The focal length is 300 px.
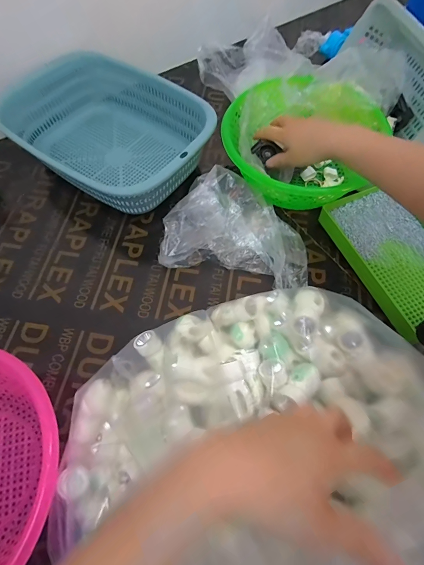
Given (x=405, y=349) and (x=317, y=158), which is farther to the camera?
(x=317, y=158)

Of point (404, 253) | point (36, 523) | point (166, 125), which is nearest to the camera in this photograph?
point (36, 523)

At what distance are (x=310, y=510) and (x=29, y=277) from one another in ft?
1.562

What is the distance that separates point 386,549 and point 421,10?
2.754 ft

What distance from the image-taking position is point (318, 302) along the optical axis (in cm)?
33.7

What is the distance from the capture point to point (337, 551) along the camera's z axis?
169 mm

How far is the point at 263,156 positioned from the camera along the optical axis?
21.48 inches

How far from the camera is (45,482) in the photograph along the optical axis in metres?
0.270

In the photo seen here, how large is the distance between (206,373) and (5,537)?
0.924 ft

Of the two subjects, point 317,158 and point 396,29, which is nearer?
point 317,158

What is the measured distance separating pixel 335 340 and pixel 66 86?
0.657 metres

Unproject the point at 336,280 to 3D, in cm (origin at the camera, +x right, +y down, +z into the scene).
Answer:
(19.7, -0.3, 46.0)

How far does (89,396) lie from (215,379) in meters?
0.142

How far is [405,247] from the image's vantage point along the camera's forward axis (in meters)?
0.462

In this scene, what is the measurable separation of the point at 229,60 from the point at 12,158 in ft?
1.575

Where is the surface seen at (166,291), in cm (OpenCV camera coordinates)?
(-6.9, 1.5, 45.6)

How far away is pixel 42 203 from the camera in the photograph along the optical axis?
54.6cm

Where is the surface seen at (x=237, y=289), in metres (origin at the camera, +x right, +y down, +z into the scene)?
(0.040, 0.011, 0.455)

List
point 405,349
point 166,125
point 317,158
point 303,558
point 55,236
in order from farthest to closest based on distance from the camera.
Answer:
point 166,125 > point 55,236 > point 317,158 > point 405,349 > point 303,558

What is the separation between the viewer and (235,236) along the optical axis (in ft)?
1.493

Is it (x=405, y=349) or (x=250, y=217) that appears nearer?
(x=405, y=349)

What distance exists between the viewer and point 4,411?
0.377 meters

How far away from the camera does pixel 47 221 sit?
1.718 feet
